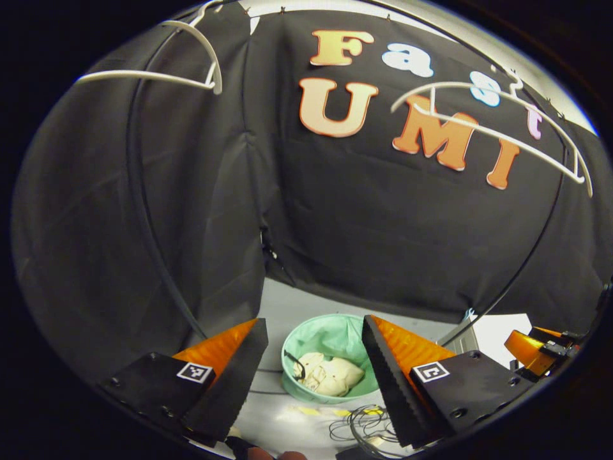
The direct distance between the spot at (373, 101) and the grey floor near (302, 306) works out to 127.9 centimeters.
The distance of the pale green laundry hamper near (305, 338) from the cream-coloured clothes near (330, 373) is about 22.9 centimeters.
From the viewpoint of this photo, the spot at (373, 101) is 59.7 centimeters away.
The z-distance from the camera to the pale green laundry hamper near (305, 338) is 65.4 centimeters.
